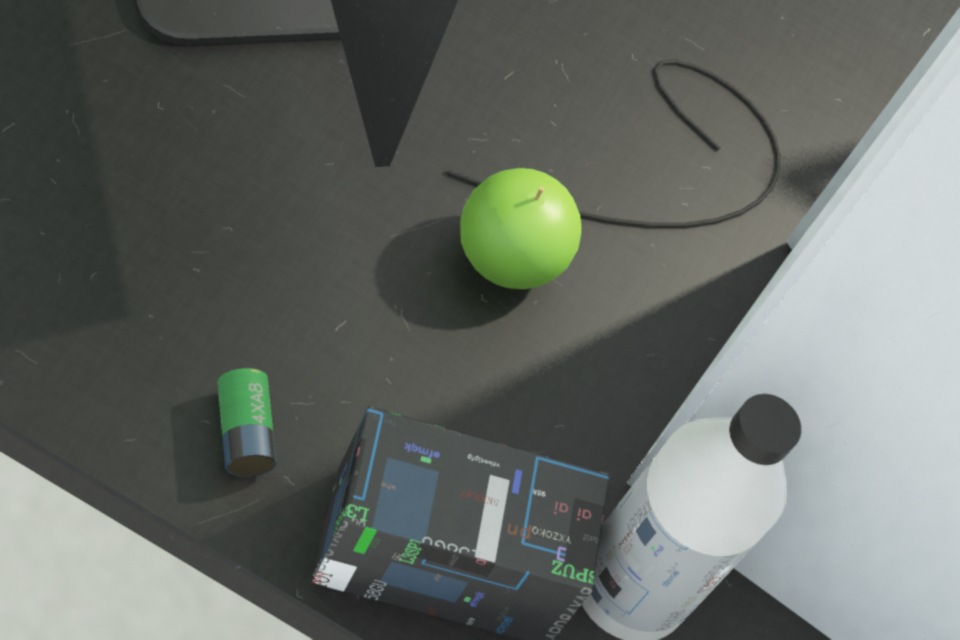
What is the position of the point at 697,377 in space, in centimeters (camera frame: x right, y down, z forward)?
(12.3, 3.3, 116.3)

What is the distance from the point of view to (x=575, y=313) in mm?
1163

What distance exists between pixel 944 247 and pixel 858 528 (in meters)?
0.212

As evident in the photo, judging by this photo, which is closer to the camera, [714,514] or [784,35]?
[714,514]

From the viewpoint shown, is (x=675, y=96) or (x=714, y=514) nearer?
(x=714, y=514)

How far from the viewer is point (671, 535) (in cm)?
97.4

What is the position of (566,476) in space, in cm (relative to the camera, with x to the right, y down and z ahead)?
(4.3, 7.8, 102.0)

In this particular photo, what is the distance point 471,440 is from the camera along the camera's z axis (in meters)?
1.016

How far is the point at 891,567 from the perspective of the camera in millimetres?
1029

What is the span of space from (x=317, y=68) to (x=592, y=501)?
0.335m

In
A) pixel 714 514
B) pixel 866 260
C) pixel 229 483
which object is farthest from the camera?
pixel 229 483

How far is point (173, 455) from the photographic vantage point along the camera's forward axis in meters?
1.053

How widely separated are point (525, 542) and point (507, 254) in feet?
0.611

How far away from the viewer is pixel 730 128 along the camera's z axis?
1261mm

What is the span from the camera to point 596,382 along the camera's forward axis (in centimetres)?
114.3

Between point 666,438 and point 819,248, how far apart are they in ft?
0.636

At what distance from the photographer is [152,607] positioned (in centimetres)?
198.3
